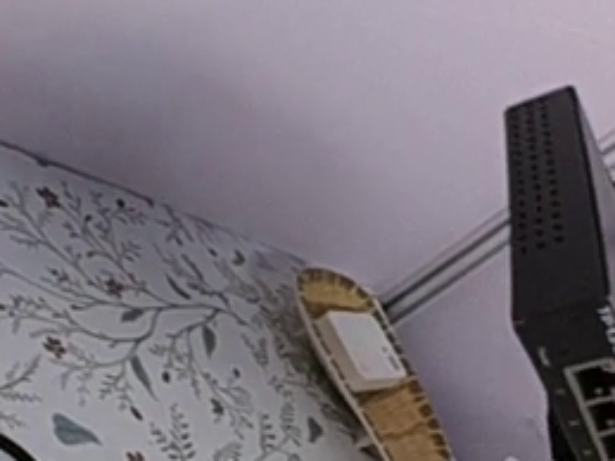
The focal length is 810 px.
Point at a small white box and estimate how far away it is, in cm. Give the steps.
Position in the image: (357, 340)
Edges: (339, 311), (382, 388)
Apparent size = sqrt((382 - 339)^2 + (388 - 311)^2) = 88 px
Physical size: about 7.7 cm
Distance from the camera = focal length * physical size / apparent size = 810 * 7.7 / 88 = 70.9 cm
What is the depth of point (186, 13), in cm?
49.1
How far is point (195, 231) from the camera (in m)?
0.68
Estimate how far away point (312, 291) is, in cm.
70.2
